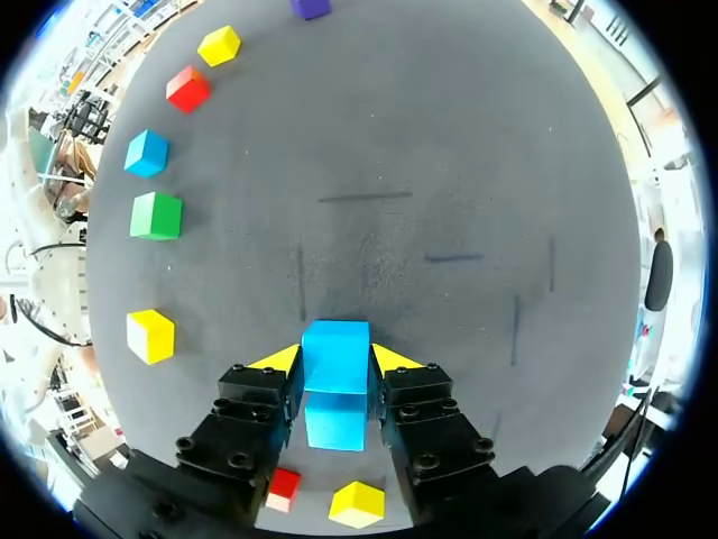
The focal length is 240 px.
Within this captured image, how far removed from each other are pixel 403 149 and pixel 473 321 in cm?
10.9

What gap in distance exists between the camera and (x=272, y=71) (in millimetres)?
141

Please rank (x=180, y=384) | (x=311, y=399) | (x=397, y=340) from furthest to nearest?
(x=180, y=384), (x=397, y=340), (x=311, y=399)

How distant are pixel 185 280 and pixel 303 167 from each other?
4.50 inches

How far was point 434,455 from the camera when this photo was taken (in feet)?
0.142

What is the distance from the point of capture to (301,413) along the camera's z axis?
130mm

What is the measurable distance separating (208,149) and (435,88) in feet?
0.567

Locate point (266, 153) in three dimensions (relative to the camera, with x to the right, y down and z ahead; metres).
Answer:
(-0.050, -0.070, 0.138)

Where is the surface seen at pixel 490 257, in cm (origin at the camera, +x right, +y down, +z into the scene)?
(8.6, -0.2, 11.8)

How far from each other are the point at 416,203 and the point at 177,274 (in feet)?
0.558

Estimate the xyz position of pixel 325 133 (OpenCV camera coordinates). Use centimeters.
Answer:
(-1.1, -8.0, 13.3)

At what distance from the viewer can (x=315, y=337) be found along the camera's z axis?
9.7 centimetres

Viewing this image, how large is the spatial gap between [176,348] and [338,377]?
14.1cm

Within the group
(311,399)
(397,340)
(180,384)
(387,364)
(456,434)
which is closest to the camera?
(456,434)

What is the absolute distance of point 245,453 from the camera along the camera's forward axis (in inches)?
1.69

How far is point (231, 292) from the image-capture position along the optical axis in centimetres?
13.8

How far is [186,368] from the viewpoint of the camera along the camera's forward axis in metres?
0.144

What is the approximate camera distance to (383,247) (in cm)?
12.7

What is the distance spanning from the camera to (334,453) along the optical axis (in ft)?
0.416

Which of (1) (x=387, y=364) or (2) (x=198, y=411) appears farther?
(2) (x=198, y=411)

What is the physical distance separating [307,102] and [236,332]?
6.36 inches

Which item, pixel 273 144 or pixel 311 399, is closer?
pixel 311 399

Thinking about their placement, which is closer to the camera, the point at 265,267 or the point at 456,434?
the point at 456,434
